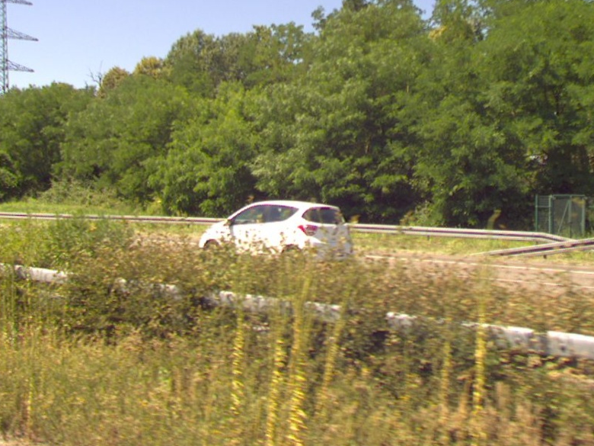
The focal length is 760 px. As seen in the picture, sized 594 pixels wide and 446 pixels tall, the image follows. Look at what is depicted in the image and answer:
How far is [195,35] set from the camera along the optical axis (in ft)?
249

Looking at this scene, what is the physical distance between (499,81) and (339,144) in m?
8.01

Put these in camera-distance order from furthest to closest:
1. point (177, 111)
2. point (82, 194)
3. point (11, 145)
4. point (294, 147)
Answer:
point (11, 145) > point (82, 194) > point (177, 111) > point (294, 147)

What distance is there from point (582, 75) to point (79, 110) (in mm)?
45971

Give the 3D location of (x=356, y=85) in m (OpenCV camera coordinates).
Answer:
(3.08, -6.99, 39.18)

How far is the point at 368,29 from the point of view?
4159 cm

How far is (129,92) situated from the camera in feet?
198

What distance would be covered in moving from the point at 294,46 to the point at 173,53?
64.4 ft

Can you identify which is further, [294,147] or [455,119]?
[294,147]

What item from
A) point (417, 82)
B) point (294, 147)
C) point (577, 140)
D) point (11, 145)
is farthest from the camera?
point (11, 145)

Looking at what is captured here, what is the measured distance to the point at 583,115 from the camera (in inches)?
1306

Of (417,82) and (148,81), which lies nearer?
(417,82)

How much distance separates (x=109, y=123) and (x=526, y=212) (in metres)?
35.4

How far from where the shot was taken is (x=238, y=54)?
221 ft

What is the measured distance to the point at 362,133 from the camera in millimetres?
37042

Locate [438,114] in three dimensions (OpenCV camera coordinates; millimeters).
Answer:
(6388, -4763, 34300)

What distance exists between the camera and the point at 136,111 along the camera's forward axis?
1985 inches

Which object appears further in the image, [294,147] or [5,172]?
[5,172]

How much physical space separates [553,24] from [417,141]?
795cm

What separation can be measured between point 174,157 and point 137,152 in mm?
5846

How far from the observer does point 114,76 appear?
7098 centimetres

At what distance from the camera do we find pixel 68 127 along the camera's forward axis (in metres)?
61.5

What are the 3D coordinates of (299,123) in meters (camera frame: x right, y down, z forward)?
(0.12, -4.73, 37.19)
